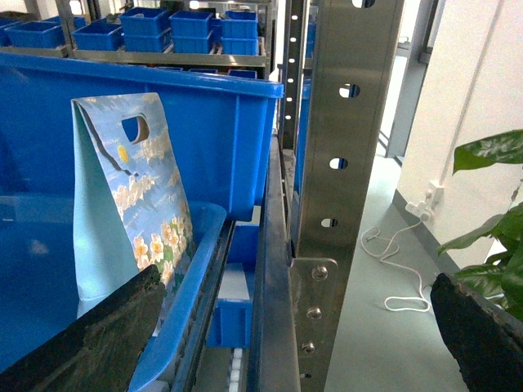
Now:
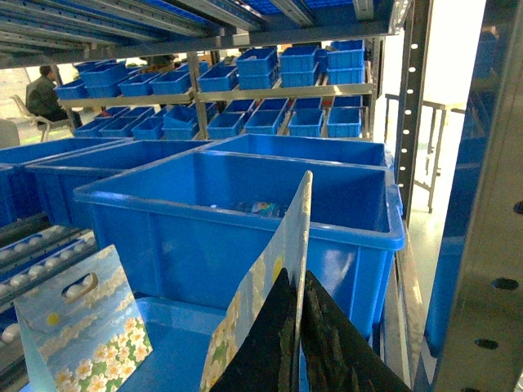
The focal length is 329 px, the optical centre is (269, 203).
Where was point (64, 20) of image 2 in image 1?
out of view
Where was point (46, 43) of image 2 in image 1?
out of view
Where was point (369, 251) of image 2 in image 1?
[249, 103]
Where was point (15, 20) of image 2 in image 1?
out of view
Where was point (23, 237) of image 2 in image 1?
out of view
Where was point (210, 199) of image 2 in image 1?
hidden
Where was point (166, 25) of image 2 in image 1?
out of view
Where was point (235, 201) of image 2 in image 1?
hidden
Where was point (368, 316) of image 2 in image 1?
[251, 184]
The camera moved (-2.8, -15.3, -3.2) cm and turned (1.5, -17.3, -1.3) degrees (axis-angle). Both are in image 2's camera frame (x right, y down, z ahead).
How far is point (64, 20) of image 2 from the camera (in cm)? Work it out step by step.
Same point in image 1: out of view, so can't triangulate
Estimated depth ≈ 71.9 cm
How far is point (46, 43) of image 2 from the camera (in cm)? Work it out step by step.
Same point in image 1: out of view, so can't triangulate
Estimated depth ≈ 90.7 cm
